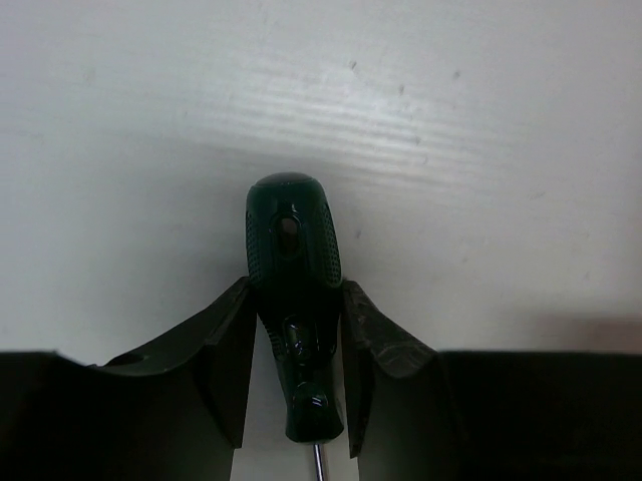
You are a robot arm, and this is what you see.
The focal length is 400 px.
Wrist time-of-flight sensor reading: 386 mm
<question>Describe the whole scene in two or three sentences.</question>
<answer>Two black gripper fingers reach in from the bottom corners, on either side of a screwdriver with a glossy dark handle and a thin metal shaft pointing toward the bottom of the photo. Behind it is a plain, pale grey surface with a few small dark specks and soft bands of reflected light.</answer>
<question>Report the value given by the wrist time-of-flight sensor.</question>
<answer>The wrist time-of-flight sensor reads 386 mm.</answer>
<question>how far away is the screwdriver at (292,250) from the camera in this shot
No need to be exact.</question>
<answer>About 121 millimetres.</answer>
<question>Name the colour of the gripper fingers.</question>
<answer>The gripper fingers are black.</answer>
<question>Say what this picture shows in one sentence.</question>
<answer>A robot gripper's two dark fingers are at a screwdriver with a dark green handle, above a pale surface.</answer>
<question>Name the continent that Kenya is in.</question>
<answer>Kenya is in Africa.</answer>
